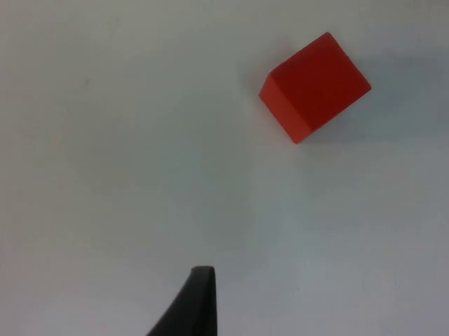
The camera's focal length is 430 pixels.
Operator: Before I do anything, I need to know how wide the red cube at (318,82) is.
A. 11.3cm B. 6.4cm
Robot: B
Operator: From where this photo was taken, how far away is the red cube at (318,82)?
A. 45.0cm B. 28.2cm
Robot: B
